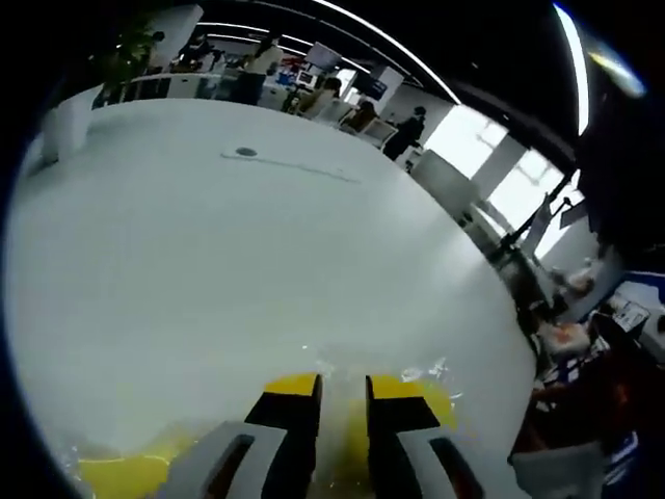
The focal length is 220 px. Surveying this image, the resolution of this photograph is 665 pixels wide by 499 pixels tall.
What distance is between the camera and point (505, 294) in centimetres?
50.3

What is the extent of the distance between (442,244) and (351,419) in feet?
1.376

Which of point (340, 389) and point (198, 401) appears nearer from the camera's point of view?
point (198, 401)

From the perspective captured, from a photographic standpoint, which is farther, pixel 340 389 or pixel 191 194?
pixel 191 194

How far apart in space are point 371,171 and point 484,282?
422 millimetres

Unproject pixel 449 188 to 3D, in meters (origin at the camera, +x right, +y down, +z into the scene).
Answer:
(0.697, -0.550, 1.263)

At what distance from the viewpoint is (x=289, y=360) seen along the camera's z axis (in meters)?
0.142

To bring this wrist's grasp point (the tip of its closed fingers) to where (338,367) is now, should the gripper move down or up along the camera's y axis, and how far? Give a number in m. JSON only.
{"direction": "down", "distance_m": 0.022}

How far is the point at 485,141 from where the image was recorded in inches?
133.58

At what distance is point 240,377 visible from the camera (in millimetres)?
117

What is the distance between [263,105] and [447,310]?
9.846ft

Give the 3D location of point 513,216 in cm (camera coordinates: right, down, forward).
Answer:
(329.1, -106.8, 322.8)

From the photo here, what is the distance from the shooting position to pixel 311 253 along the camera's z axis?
0.227m

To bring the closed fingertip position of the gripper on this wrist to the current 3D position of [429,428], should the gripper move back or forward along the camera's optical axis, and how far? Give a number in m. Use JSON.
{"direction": "back", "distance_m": 0.067}

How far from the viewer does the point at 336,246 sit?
25.4cm

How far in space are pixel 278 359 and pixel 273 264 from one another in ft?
0.286

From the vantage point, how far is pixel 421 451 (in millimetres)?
46

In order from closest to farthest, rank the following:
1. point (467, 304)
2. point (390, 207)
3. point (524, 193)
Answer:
point (467, 304) < point (390, 207) < point (524, 193)

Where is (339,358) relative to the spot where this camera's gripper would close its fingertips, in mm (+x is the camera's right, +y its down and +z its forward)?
(-1, 17, 38)

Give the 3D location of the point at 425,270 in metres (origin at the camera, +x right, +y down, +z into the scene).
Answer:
(0.127, -0.002, 0.328)

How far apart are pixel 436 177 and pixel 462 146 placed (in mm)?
3950

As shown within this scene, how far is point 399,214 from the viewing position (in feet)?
1.415

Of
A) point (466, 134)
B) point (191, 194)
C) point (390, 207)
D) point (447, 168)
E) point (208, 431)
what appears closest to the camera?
point (208, 431)

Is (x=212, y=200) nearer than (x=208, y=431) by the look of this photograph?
No

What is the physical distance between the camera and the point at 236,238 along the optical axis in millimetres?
190

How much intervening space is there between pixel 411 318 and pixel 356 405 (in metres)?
0.125

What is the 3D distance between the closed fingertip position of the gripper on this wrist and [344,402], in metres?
0.046
